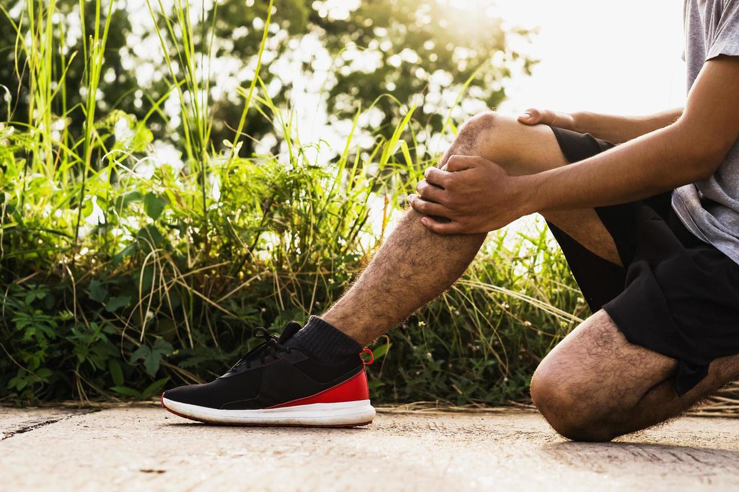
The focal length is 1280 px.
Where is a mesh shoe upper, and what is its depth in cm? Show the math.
Position in the image: (269, 376)
Edge pixels: (164, 397), (360, 359)
Apparent size = √((360 - 164)² + (397 - 359)²) = 200 px
Real size ≈ 27.8 cm
Distance = focal length · real size / apparent size = 1280 · 27.8 / 200 = 177.9 cm
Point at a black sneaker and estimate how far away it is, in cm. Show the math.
Position in the image: (279, 389)
Edge pixels: (160, 399), (365, 385)
Apparent size = √((365 - 160)² + (399 - 385)²) = 205 px
Real size ≈ 28.7 cm
Distance = focal length · real size / apparent size = 1280 · 28.7 / 205 = 179.2 cm
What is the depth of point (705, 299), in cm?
172.0
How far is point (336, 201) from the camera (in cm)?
240.0
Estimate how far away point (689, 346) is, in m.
1.713
